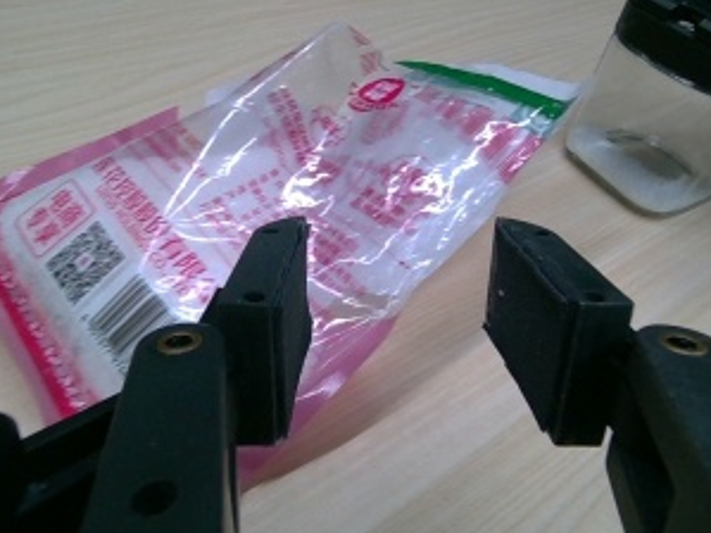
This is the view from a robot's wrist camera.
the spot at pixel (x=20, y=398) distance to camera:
6.5 inches
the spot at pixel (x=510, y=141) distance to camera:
7.7 inches
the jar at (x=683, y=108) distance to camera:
9.1 inches
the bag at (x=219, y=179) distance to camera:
7.1 inches
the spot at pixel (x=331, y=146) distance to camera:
8.2 inches
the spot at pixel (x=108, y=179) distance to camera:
7.2 inches
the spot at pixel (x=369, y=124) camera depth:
8.3 inches
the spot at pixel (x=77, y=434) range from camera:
2.7 inches
